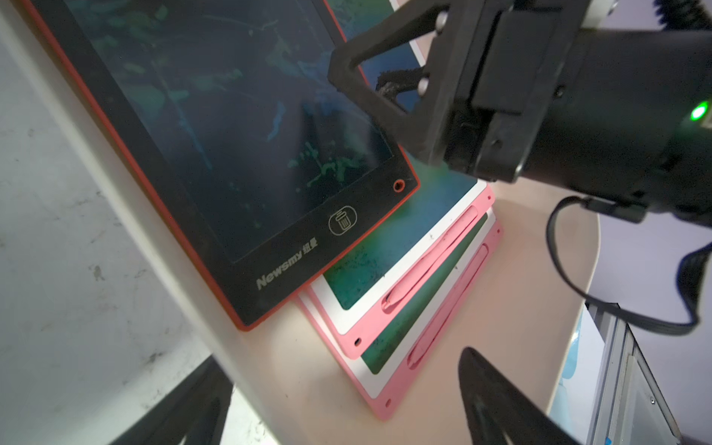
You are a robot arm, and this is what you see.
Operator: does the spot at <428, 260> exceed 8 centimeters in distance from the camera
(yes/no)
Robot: yes
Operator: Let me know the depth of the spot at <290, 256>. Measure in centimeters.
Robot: 12.2 centimeters
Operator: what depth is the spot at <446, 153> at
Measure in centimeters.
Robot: 11.2 centimeters
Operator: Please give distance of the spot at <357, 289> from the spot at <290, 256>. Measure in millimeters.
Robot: 49 millimeters
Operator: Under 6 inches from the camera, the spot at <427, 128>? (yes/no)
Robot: yes
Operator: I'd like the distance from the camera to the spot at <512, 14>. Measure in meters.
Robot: 0.084 meters
